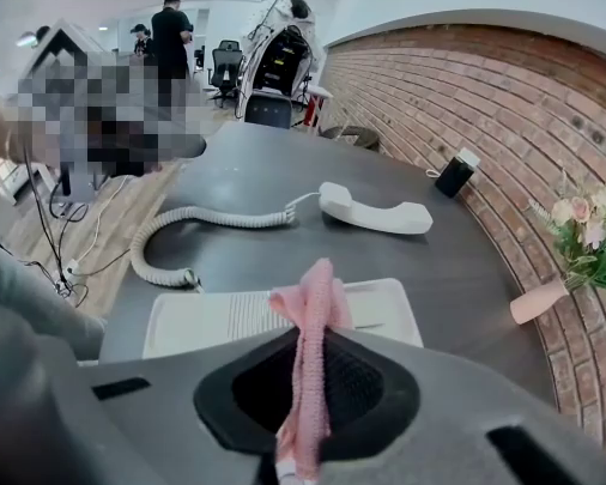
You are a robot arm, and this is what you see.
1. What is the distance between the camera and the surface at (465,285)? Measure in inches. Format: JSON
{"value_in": 9.9}
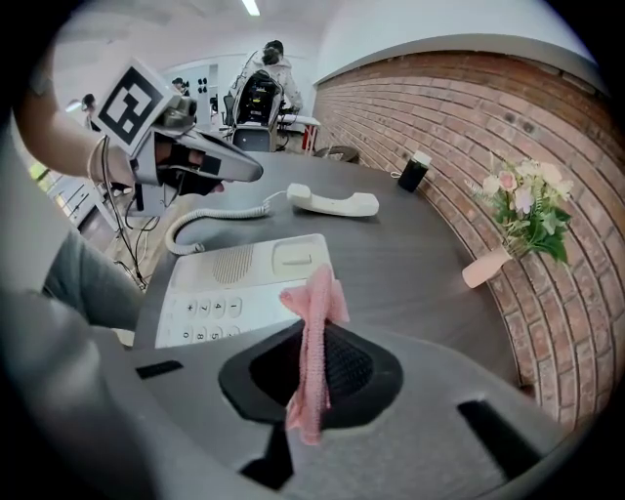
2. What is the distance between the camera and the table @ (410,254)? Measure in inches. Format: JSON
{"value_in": 11.5}
